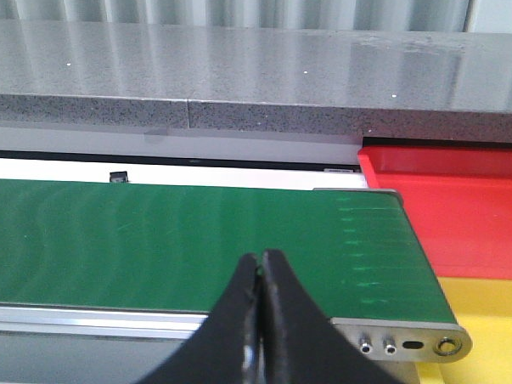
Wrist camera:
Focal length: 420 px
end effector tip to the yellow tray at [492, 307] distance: 11.5 in
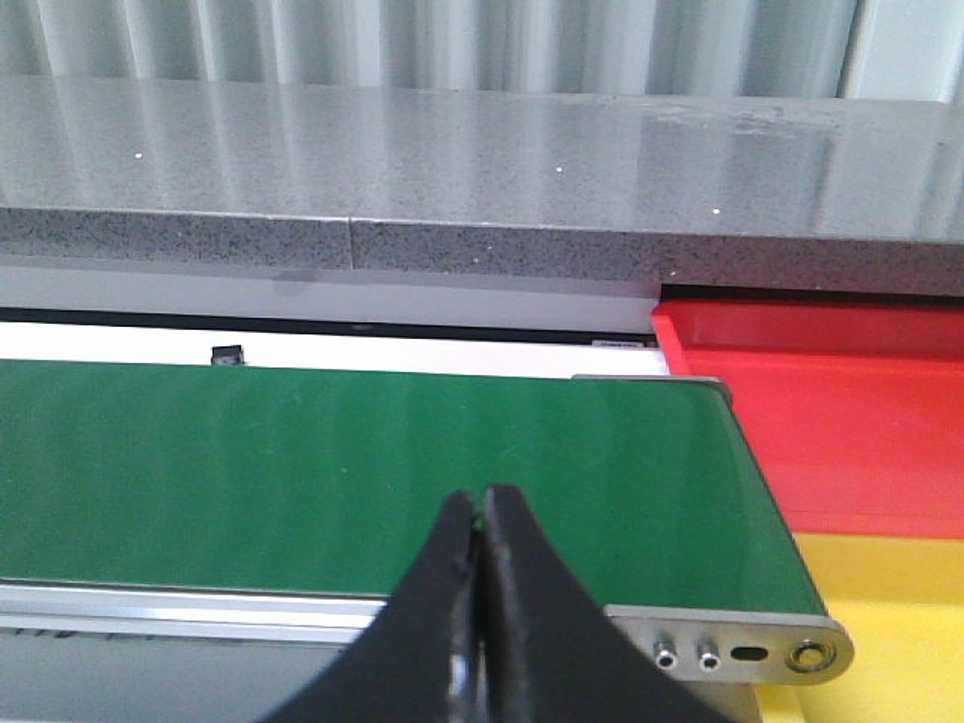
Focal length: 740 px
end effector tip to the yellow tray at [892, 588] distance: 11.5 in
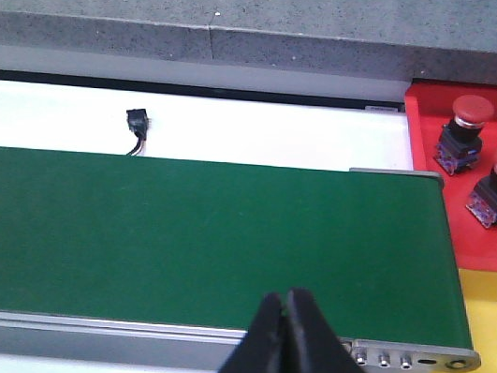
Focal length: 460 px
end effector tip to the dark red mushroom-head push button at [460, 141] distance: 15.3 in
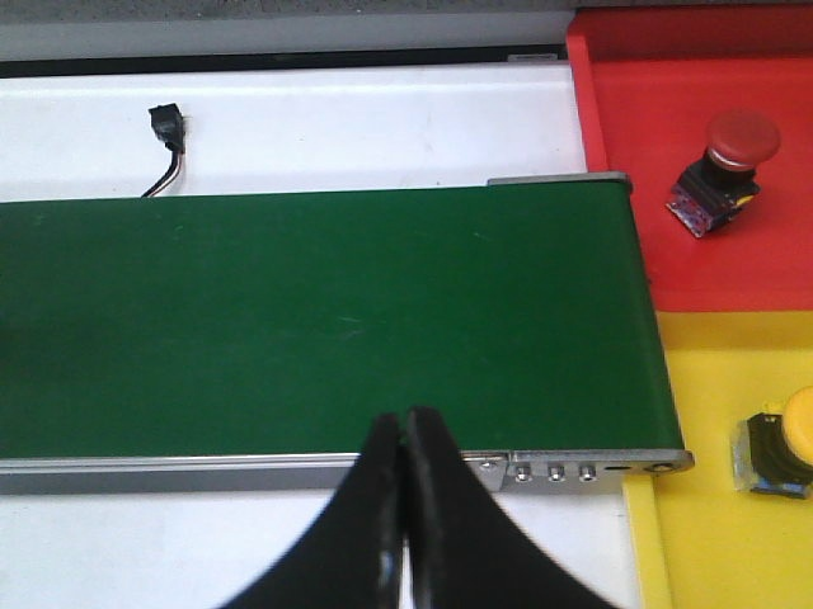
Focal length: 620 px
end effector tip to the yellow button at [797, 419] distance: 9.0 in
